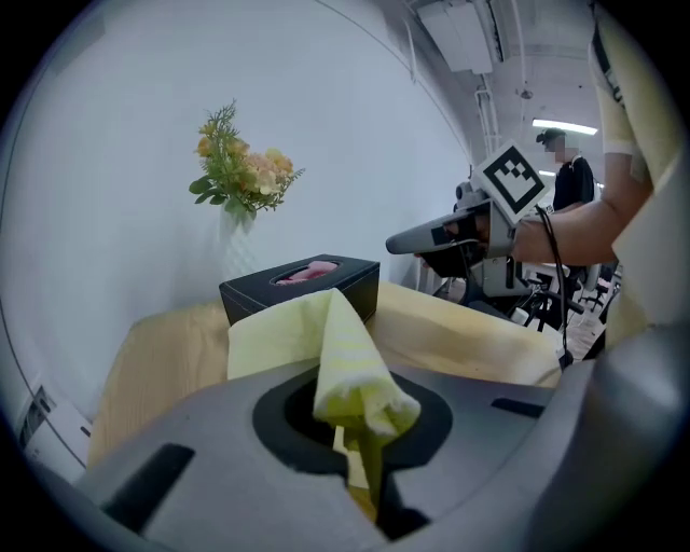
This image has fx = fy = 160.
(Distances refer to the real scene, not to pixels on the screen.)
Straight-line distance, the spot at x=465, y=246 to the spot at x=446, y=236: 46 mm.
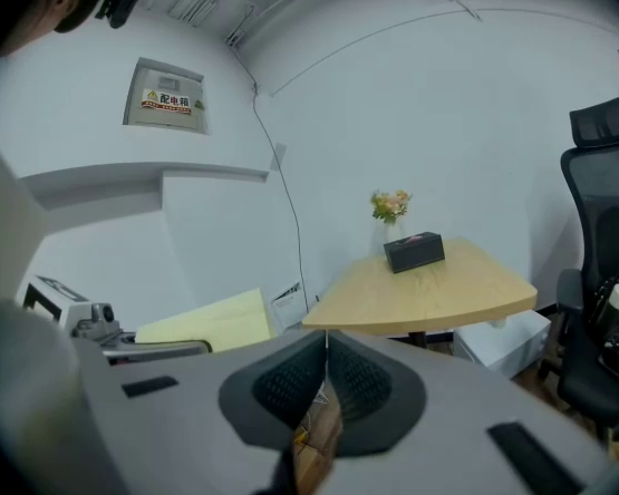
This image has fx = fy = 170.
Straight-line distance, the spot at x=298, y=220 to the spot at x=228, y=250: 527 mm.
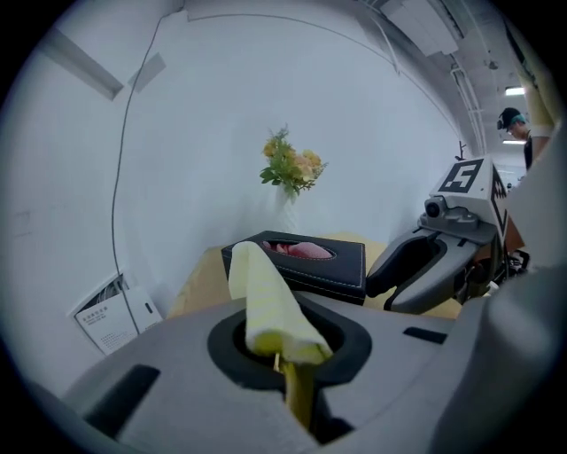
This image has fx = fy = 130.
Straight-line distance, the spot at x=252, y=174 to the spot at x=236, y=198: 115 mm.
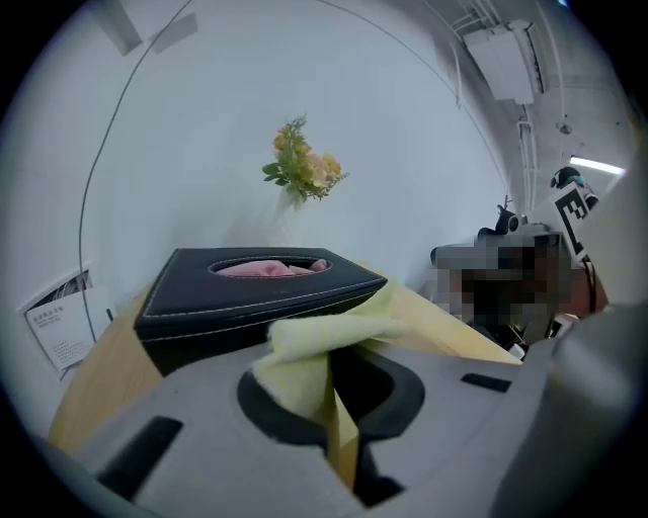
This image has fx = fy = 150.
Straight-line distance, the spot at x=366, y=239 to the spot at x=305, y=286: 605 mm.
